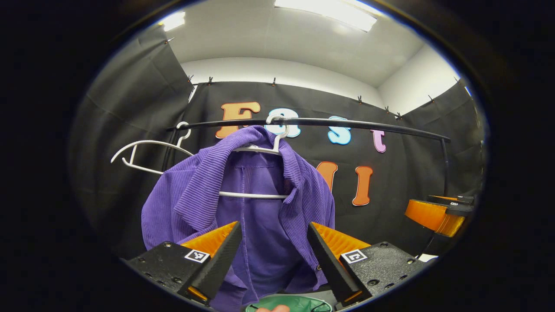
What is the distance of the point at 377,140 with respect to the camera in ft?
2.811

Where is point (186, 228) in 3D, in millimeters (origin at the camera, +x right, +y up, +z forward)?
(-118, -105, 131)

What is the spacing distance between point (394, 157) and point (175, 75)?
177.9 centimetres

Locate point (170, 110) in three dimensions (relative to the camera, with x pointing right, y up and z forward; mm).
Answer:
(-693, 352, 655)

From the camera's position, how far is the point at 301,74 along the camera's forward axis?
1.690 m

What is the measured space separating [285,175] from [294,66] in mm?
2224

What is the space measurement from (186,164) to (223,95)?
3.138 feet

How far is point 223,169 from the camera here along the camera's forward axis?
0.171 m

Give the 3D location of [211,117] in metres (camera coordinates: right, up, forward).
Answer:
(-0.450, 0.317, 0.853)

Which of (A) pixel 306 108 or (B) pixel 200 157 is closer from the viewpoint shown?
(B) pixel 200 157

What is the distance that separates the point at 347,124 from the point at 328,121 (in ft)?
0.133

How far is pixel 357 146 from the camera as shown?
834 millimetres

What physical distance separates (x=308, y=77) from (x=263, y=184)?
6.721ft

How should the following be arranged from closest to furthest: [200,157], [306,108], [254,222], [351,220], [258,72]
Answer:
[200,157]
[254,222]
[351,220]
[306,108]
[258,72]

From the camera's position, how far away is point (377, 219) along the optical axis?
2.193 feet

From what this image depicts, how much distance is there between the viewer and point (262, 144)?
281 mm

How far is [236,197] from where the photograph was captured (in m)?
0.234

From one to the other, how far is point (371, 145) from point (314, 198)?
85.6cm

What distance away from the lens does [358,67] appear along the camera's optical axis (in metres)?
1.418

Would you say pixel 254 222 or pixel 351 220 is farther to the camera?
pixel 351 220

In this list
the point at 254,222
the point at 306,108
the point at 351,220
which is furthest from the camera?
the point at 306,108

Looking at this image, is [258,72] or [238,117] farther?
[258,72]

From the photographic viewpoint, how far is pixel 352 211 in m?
0.730
